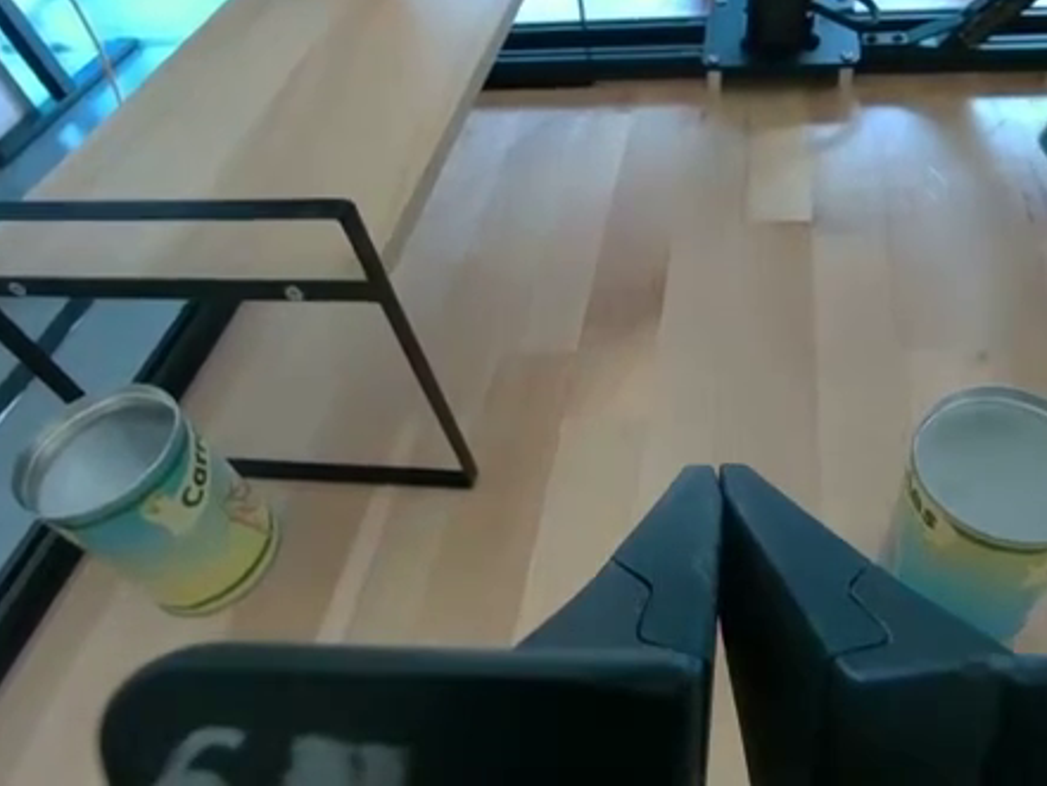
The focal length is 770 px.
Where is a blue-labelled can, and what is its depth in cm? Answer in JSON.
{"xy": [124, 480], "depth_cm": 32.2}
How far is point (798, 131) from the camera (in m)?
0.590
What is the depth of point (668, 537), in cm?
8.0
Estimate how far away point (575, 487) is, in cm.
40.0
